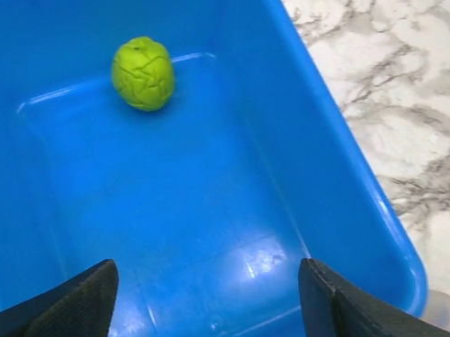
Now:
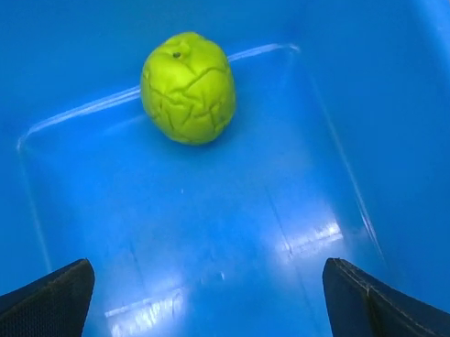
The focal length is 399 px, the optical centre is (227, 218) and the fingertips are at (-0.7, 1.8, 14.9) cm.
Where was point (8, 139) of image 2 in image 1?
[14, 107]
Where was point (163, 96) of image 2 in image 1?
[128, 73]
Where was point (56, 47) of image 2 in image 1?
[56, 39]
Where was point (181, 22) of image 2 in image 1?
[139, 31]
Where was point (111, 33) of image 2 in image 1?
[93, 34]
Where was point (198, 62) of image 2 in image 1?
[151, 53]
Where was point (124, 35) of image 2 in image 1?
[101, 36]
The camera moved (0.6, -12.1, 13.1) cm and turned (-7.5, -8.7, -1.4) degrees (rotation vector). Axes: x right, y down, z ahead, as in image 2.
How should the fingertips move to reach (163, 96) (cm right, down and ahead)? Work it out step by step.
Same point in image 1: (128, 73)
Lens distortion: small
Corrected for the turn = (128, 73) rotated by (7.5, 8.7, 1.4) degrees = (191, 13)
Shift in y = 13 - 96 = -83 px
Pixels from centre = 13 - 218 = -205 px
Depth = (focal length * move down - pixels from centre * move ahead) / shift = (399 * (-12.1) - (-205) * 13.1) / (-83) = (-4827.9 - (-2685.5)) / (-83) = -2142.4 / (-83) = 25.8 cm
Right of the camera = (x - centre x) * depth / focal length = (163 - 227) * 25.8 / 399 = -4.1 cm
Down from the camera = (y - centre y) * depth / focal length = (96 - 218) * 25.8 / 399 = -7.9 cm
Offset = (right, down, depth) - fingertips = (-4.1, -7.9, 25.8) - (-0.7, 1.8, 14.9) = (-3.4, -9.7, 10.9) cm
Between the fingers? no
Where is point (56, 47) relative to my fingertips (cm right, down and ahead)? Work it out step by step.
Same point in image 1: (56, 39)
Lens distortion: small
Corrected for the turn = (56, 39) rotated by (7.5, 8.7, 1.4) degrees = (120, -20)
Shift in y = -20 - 47 = -67 px
Pixels from centre = -20 - 218 = -238 px
Depth = (focal length * move down - pixels from centre * move ahead) / shift = (399 * (-12.1) - (-238) * 13.1) / (-67) = (-4827.9 - (-3117.8)) / (-67) = -1710.1 / (-67) = 25.5 cm
Right of the camera ≈ -11.1 cm
Down from the camera ≈ -11.1 cm
Offset = (right, down, depth) - fingertips = (-11.1, -11.1, 25.5) - (-0.7, 1.8, 14.9) = (-10.4, -12.9, 10.6) cm
Between the fingers? no
